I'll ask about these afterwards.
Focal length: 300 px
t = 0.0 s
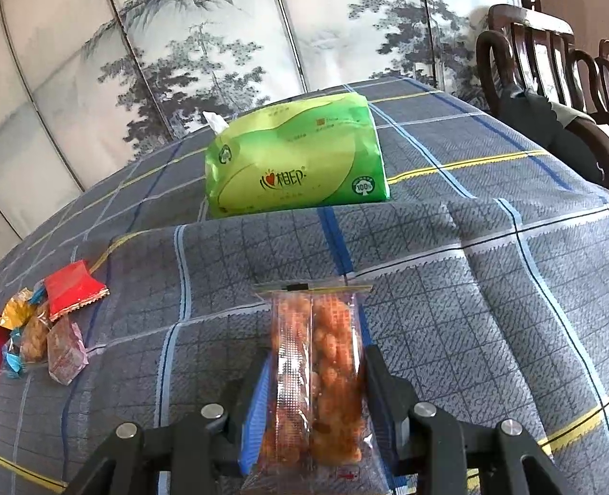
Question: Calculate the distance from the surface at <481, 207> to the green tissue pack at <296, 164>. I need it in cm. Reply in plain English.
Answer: Between the surface at <481, 207> and the green tissue pack at <296, 164>, the distance is 12.0 cm.

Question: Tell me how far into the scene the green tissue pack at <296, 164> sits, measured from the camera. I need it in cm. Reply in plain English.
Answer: The estimated depth of the green tissue pack at <296, 164> from the camera is 19.0 cm.

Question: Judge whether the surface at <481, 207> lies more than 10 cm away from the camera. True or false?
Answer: True

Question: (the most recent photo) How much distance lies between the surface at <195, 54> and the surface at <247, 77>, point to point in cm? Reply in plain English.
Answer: A straight line from the surface at <195, 54> to the surface at <247, 77> would be 19.6 cm long.

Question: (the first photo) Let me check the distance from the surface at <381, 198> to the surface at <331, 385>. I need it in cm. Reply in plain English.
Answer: The 3D distance between the surface at <381, 198> and the surface at <331, 385> comes to 13.9 cm.

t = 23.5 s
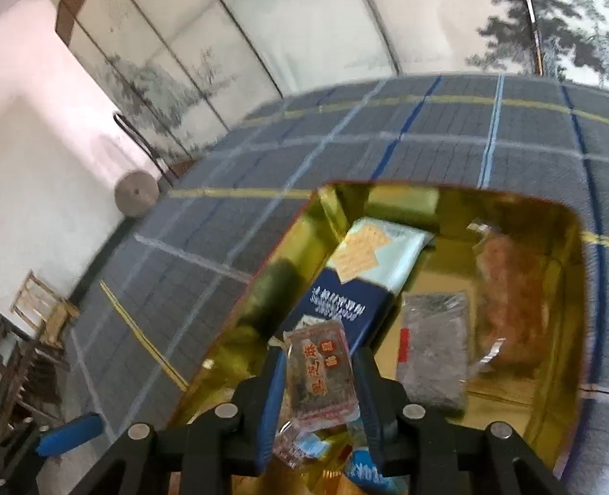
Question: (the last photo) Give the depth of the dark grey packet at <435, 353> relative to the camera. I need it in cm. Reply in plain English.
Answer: The scene depth at the dark grey packet at <435, 353> is 11.9 cm.

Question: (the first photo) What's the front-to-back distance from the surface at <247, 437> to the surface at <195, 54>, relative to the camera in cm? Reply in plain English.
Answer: The difference in camera distance, the surface at <195, 54> minus the surface at <247, 437>, is 68.7 cm.

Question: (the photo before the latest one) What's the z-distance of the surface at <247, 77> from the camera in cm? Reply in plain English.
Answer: The distance from the camera to the surface at <247, 77> comes out to 85.6 cm.

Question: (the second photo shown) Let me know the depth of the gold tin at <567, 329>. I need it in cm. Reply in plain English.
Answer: The distance from the camera to the gold tin at <567, 329> comes out to 11.0 cm.

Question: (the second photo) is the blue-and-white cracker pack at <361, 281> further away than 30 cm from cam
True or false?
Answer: False

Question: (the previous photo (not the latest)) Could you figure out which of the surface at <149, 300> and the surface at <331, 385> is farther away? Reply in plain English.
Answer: Of the two, the surface at <149, 300> and the surface at <331, 385>, the farther is the surface at <149, 300>.

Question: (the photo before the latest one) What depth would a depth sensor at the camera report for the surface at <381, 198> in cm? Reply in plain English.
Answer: The surface at <381, 198> lies at roughly 20.1 cm from the camera.

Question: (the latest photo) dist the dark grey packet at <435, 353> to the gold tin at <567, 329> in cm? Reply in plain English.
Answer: distance from the dark grey packet at <435, 353> to the gold tin at <567, 329> is roughly 8.6 cm

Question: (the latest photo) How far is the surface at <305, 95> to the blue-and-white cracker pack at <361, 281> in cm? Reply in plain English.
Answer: The real-world distance between the surface at <305, 95> and the blue-and-white cracker pack at <361, 281> is approximately 51.9 cm.

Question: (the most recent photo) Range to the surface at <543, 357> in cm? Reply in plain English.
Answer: The estimated depth of the surface at <543, 357> from the camera is 10.3 cm.

